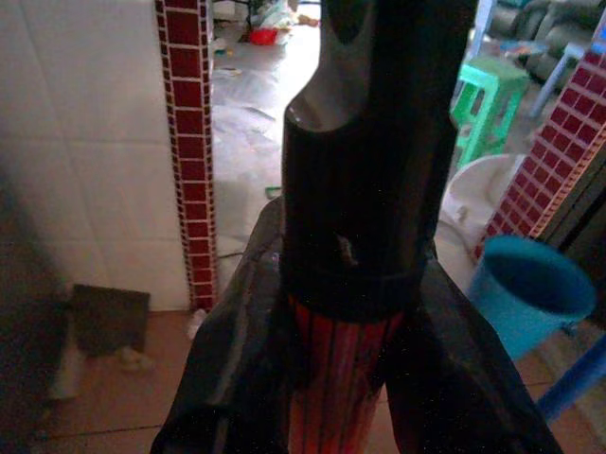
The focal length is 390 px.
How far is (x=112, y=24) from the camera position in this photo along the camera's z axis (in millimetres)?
560

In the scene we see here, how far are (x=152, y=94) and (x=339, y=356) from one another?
66.4cm

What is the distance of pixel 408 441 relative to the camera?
0.06m

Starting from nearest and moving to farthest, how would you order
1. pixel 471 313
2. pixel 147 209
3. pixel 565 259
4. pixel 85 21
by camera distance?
pixel 471 313, pixel 85 21, pixel 147 209, pixel 565 259

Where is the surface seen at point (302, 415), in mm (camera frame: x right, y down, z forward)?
(-1, 41, 84)

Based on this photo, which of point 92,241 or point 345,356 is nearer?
point 345,356

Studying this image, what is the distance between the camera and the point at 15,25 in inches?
21.63

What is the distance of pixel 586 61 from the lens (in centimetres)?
91.8

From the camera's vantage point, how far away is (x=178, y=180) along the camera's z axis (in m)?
0.74

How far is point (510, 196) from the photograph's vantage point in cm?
113.9

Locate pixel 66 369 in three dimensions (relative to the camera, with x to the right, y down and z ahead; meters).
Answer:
(-0.497, 0.299, 0.798)

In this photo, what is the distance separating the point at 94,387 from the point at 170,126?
0.59 meters

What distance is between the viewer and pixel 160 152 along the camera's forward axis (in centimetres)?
70.4

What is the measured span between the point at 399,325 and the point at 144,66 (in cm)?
65.6

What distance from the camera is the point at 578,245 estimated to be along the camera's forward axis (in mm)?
1061

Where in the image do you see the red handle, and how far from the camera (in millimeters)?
(334, 378), 71 millimeters

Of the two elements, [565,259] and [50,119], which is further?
[565,259]

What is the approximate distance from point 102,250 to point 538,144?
1.12 meters
